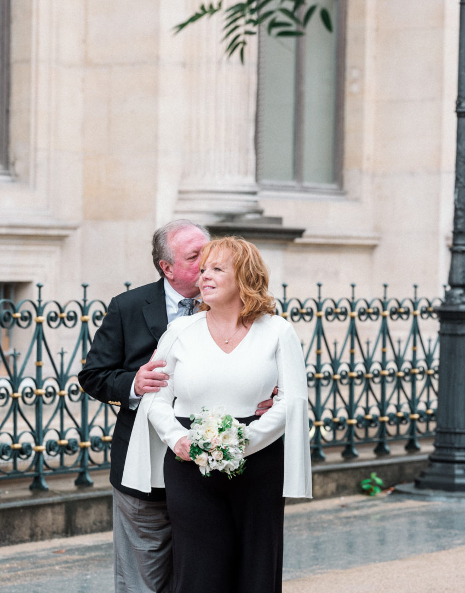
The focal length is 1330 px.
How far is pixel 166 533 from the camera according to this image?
5112 millimetres

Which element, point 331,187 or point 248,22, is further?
point 331,187

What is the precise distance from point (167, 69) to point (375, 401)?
12.1ft

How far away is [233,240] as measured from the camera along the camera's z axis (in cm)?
483

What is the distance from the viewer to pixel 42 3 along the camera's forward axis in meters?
12.3

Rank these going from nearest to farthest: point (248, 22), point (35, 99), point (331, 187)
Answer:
point (248, 22) → point (35, 99) → point (331, 187)

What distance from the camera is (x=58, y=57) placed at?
491 inches

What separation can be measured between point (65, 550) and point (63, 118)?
566 cm

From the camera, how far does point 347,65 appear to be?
50.6 ft

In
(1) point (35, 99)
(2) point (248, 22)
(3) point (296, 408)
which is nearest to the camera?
(3) point (296, 408)

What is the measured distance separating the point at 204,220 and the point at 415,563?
203 inches

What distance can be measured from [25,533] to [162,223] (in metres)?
4.60

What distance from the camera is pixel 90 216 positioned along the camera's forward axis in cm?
1271

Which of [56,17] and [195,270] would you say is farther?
[56,17]

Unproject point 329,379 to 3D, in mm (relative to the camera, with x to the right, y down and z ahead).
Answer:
(744, 642, 10235)

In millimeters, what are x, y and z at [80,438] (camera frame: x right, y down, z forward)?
(-999, 932, 8696)

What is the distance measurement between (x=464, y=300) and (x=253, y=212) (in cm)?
280

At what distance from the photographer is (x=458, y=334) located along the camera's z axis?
10372 mm

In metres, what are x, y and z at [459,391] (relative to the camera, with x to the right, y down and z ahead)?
(1.76, 0.74, 10.37)

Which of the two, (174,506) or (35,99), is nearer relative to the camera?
(174,506)

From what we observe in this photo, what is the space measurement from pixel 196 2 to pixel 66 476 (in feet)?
17.1

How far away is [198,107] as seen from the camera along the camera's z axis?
489 inches

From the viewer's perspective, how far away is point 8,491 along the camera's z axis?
841cm
